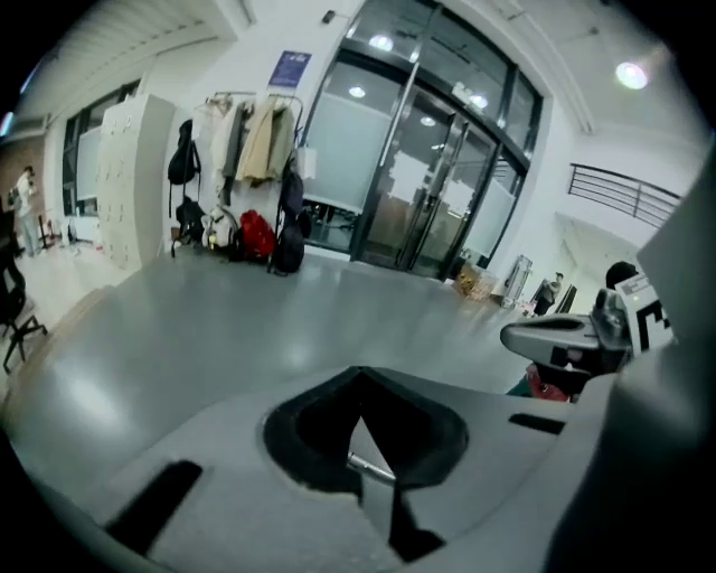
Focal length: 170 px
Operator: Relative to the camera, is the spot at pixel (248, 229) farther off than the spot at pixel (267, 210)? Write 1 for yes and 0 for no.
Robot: 0
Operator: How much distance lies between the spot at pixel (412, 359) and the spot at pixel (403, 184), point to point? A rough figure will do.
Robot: around 2.0 metres
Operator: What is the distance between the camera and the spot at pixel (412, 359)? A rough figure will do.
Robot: around 1.1 metres
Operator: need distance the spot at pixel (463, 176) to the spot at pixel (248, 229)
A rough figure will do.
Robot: around 2.8 metres
